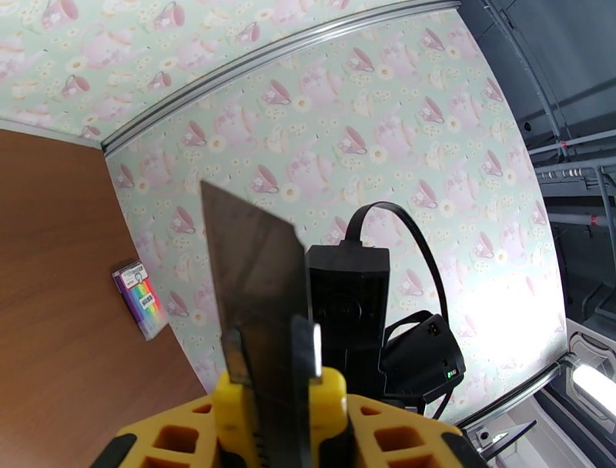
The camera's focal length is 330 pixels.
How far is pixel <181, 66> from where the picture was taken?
around 21.3 inches
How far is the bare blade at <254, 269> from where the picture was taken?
around 2.5 inches
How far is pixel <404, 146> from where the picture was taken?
around 24.9 inches
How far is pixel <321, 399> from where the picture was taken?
around 2.4 inches
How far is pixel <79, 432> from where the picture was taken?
around 11.1 inches
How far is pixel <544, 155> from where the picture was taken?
around 73.9 inches
